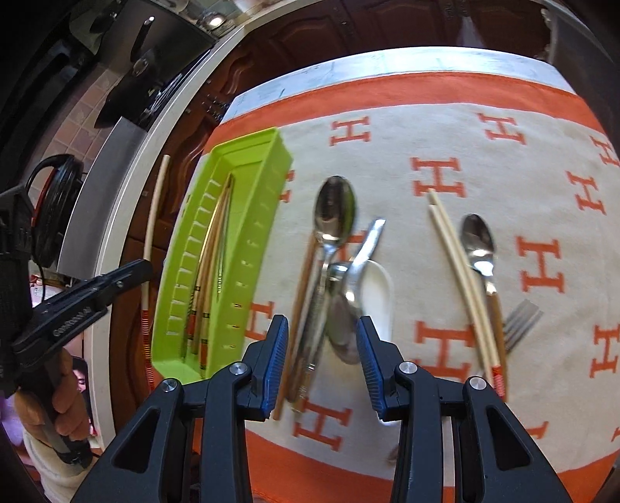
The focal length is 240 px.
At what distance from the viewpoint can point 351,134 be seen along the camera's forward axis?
0.235 meters

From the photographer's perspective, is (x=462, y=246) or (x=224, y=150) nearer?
(x=462, y=246)

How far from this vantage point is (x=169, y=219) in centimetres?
43.9

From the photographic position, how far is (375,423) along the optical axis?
0.155 metres

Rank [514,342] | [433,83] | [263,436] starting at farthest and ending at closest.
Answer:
[433,83]
[263,436]
[514,342]

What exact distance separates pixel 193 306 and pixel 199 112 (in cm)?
50.7

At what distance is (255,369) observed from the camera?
0.253ft

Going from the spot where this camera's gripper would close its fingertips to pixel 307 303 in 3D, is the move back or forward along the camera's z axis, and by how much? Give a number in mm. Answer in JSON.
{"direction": "forward", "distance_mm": 77}

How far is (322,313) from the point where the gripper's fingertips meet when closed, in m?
0.069

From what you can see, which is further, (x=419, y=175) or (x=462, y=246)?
(x=419, y=175)

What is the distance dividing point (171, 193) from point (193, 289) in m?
0.304

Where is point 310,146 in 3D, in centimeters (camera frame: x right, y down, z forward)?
(-1.2, -14.2, 25.6)

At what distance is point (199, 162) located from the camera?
0.372 m

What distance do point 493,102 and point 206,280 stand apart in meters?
0.408

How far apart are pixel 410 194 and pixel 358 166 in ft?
0.206

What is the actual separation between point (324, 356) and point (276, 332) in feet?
0.325

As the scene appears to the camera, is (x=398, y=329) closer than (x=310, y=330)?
Yes

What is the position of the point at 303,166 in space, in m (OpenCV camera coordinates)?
(-0.020, -0.112, 0.251)

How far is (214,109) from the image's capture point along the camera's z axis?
496 millimetres

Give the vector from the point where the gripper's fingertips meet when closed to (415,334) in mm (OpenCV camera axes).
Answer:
(69, 14, 33)

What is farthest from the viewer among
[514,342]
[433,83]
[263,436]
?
[433,83]

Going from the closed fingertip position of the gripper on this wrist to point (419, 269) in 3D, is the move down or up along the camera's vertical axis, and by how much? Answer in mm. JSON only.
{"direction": "up", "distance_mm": 34}

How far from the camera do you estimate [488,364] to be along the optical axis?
4.95 inches

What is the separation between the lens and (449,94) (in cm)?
19.6

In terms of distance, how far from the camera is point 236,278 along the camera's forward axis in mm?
206

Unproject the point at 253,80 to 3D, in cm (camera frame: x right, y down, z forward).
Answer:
(-23.0, -63.2, 60.0)

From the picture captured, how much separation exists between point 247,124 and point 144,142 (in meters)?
0.268
